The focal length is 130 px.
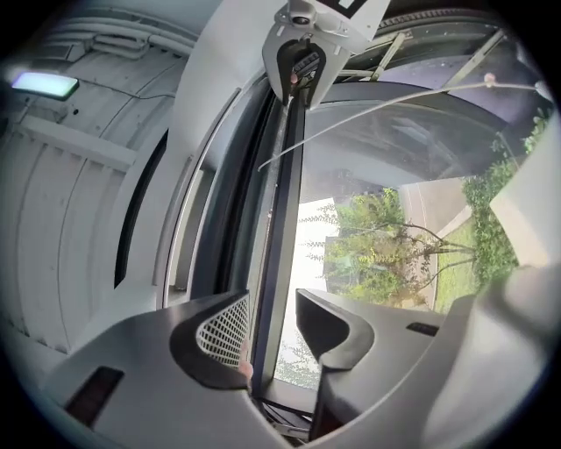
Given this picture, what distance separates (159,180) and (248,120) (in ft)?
2.401

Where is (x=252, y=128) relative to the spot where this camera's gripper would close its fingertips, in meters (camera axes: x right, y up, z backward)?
(-0.051, 0.210, -0.074)

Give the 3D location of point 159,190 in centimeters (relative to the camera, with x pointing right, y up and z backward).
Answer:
(-66.2, 19.1, -57.2)

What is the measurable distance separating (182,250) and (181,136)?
62.8cm

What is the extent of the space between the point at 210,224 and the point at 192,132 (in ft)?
2.163

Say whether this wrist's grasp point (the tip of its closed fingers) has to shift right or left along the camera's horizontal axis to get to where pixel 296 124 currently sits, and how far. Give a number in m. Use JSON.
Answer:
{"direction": "right", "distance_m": 0.028}

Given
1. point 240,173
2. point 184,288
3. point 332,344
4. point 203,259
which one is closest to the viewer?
point 332,344

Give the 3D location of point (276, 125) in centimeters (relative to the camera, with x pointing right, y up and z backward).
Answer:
(-0.4, 17.6, -20.2)

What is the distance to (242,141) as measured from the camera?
177mm

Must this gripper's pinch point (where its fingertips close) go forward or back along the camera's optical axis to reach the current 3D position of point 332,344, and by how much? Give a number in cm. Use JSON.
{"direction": "back", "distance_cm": 5.2}

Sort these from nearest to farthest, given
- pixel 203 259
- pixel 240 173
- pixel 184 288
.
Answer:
1. pixel 203 259
2. pixel 240 173
3. pixel 184 288

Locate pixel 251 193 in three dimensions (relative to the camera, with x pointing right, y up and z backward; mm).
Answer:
(-35, 40, -163)

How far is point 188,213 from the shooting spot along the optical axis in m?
0.716

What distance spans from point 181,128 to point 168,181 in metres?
0.308

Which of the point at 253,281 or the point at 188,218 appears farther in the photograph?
the point at 188,218

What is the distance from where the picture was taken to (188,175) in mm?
231

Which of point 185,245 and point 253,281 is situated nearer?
point 253,281

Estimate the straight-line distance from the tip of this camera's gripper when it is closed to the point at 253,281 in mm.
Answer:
58

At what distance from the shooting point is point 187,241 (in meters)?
0.694

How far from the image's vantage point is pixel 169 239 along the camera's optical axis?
196 millimetres

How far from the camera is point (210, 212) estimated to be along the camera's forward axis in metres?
0.153

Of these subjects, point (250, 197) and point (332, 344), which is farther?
point (250, 197)

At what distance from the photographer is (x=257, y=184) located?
16.8cm

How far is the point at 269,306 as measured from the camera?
15.8 centimetres

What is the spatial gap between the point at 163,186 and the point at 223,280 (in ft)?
2.588

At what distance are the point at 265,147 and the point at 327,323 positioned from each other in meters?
0.216

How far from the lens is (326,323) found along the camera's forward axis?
0.212 feet
